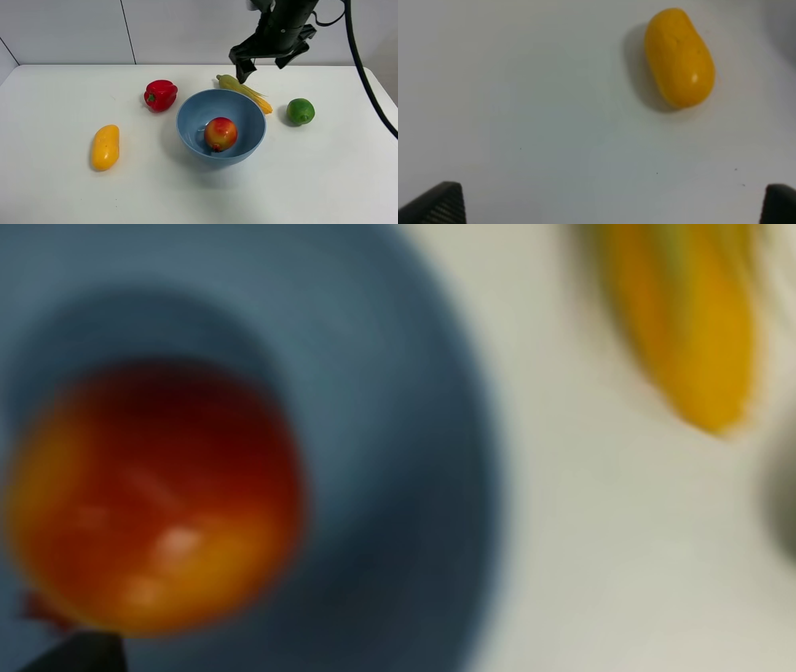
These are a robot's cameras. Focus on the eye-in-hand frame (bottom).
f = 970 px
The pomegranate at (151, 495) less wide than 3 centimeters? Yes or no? no
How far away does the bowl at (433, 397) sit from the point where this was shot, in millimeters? around 265 millimeters
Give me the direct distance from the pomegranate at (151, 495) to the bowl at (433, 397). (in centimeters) around 7.7 centimeters
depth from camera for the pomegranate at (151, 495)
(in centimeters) around 23.7 centimeters
